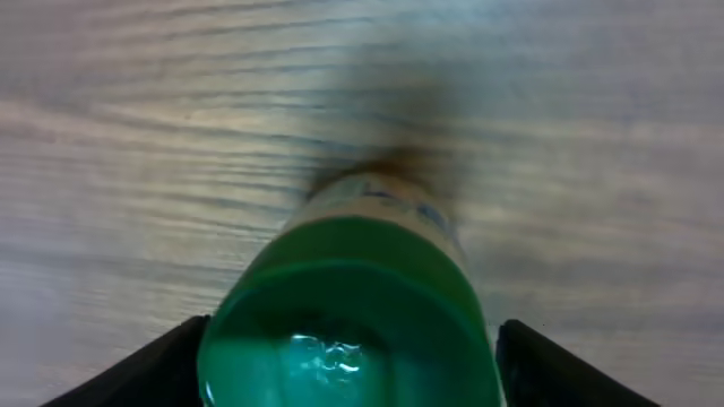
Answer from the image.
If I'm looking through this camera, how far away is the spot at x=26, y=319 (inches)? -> 7.7 inches
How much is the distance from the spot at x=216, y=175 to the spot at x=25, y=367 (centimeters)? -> 17.1 centimeters
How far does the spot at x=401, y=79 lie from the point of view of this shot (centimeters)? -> 13.8 centimeters
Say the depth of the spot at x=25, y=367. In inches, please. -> 8.1 inches
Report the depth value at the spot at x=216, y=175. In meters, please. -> 0.158 meters
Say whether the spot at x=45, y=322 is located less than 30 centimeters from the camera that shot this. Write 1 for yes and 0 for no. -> 1
